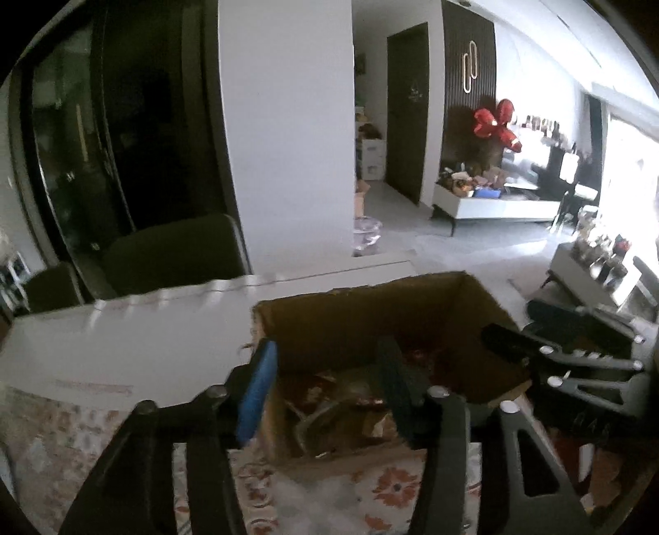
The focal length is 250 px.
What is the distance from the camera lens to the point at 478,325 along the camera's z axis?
241 mm

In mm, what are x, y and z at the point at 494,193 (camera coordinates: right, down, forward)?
(1500, -777, 1815)

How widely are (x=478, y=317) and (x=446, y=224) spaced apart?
7.549ft

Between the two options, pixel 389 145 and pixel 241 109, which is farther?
pixel 389 145

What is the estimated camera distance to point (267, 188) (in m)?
1.136

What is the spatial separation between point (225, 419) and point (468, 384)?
0.960ft

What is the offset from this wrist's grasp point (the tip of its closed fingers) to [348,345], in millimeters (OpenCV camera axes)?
(25, 42, 155)

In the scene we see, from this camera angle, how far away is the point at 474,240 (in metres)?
2.019

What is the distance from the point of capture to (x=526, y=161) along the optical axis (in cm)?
202.1

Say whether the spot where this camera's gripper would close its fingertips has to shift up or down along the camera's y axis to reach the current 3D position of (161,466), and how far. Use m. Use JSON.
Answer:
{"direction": "down", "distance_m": 0.019}

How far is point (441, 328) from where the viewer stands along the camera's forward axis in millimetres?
305

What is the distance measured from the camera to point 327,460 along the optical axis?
124 mm

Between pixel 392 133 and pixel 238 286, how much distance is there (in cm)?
304.1

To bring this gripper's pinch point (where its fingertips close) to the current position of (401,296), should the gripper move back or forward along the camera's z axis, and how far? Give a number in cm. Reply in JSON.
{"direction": "forward", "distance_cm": 12.1}

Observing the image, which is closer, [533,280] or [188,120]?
[188,120]

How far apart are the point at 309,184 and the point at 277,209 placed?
0.203m

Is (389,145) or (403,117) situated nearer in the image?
(403,117)

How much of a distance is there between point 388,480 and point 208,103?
1366mm

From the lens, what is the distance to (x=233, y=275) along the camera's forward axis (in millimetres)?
531

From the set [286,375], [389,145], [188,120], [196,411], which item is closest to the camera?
[196,411]

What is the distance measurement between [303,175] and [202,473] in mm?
1230

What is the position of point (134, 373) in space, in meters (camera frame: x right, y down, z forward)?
(-0.323, 0.157, 0.314)

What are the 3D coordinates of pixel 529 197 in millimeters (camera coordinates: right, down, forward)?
(2232, -905, 2014)

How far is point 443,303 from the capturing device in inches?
10.74

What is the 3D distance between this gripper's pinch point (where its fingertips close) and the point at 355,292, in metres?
0.112

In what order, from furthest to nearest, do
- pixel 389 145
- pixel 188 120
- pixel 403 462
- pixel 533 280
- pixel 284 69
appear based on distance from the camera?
1. pixel 389 145
2. pixel 533 280
3. pixel 188 120
4. pixel 284 69
5. pixel 403 462

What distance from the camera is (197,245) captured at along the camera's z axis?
51.0cm
